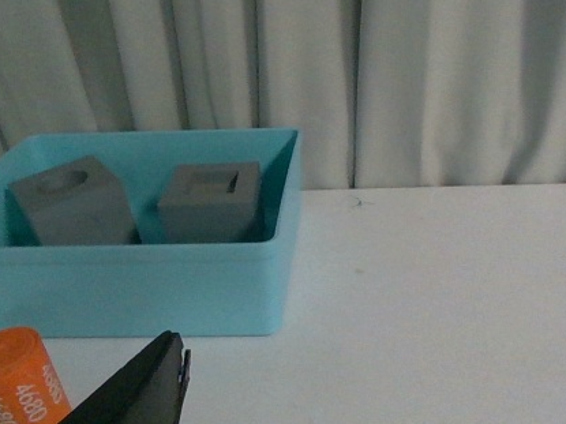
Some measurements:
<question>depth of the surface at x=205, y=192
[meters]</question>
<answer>roughly 0.54 meters</answer>
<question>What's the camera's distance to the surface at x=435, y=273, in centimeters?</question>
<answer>roughly 54 centimeters</answer>
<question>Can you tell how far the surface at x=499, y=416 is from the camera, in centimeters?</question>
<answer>roughly 38 centimeters</answer>
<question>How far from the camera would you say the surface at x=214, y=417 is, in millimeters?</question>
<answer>roughly 411 millimeters</answer>
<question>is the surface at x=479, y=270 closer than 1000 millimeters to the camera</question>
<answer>yes</answer>
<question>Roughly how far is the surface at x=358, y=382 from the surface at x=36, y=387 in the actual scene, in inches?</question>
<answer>roughly 9 inches</answer>
